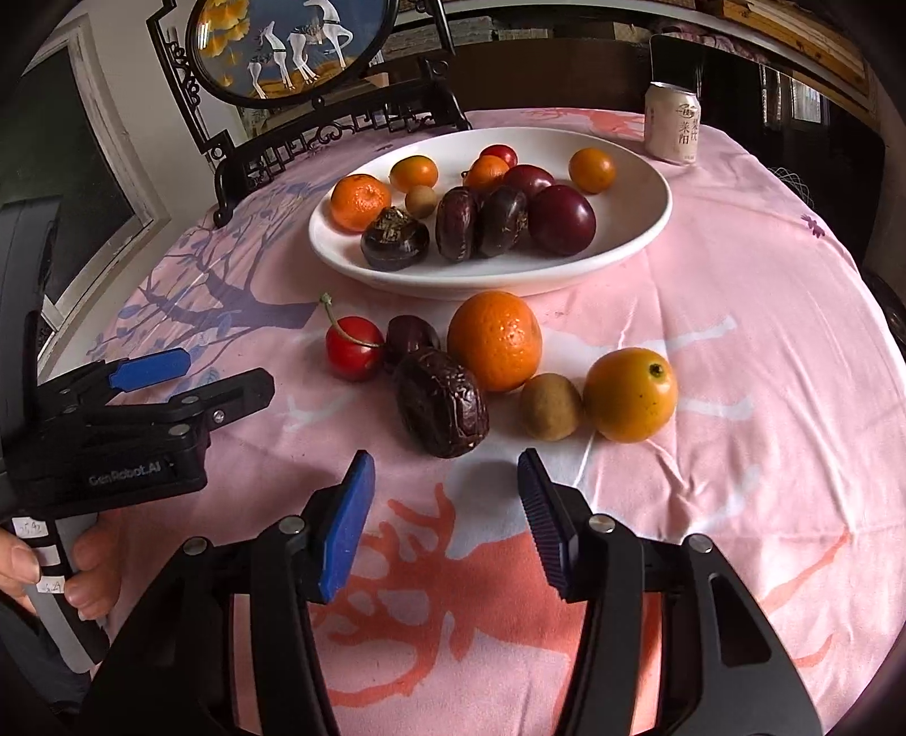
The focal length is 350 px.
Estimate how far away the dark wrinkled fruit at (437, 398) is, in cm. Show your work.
True size ≈ 4.0 cm
Edge pixels: (415, 352), (464, 453)
Apparent size = √((464 - 415)² + (453 - 352)²) = 112 px
Depth = focal length × true size / apparent size = 350 × 4.0 / 112 = 12.5 cm
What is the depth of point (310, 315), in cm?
20.6
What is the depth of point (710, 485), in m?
0.101
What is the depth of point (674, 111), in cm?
22.1
